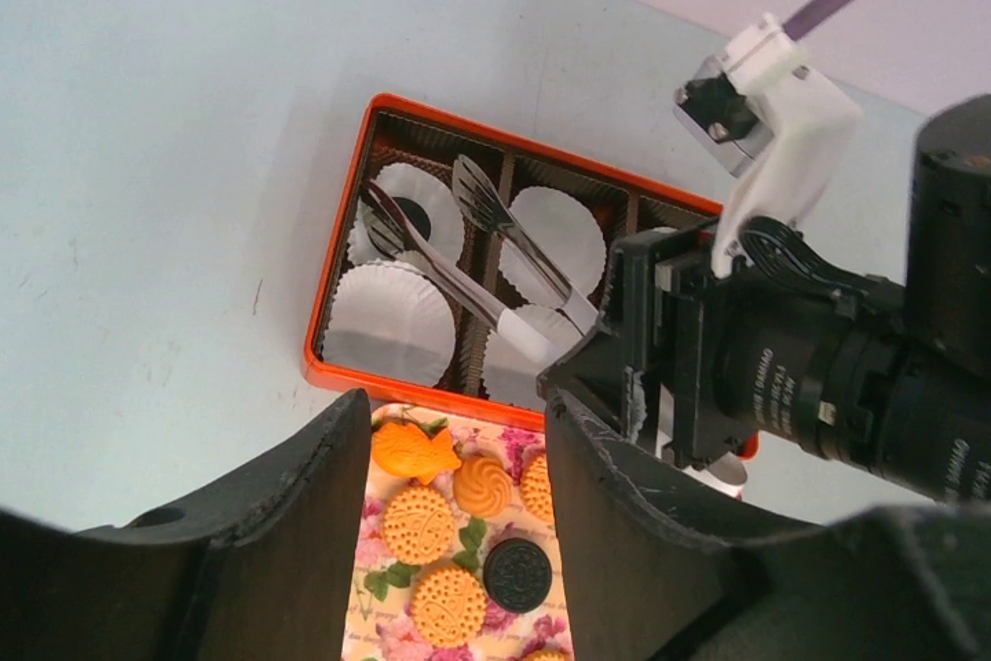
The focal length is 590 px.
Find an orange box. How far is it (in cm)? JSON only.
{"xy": [409, 134], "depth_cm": 43.3}
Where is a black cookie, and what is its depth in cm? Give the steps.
Location: (518, 570)
Opposite edges: (517, 539), (517, 612)
Span in the image = 612 - 539 = 73 px
True span ~ 4.5 cm
Distance from the camera = focal length * true span / span in the image = 590 * 4.5 / 73 = 36.4 cm
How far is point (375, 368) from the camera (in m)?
0.41
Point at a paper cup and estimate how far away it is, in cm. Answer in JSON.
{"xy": [388, 338], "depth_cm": 41.3}
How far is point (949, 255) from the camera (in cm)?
13.7
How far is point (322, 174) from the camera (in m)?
0.44
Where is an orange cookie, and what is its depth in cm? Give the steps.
Location: (449, 602)
Opposite edges: (413, 621), (483, 593)
Span in the image = sqrt((483 - 413)**2 + (621 - 593)**2) = 75 px
True span ~ 4.7 cm
Distance from the camera = focal length * true span / span in the image = 590 * 4.7 / 75 = 37.0 cm
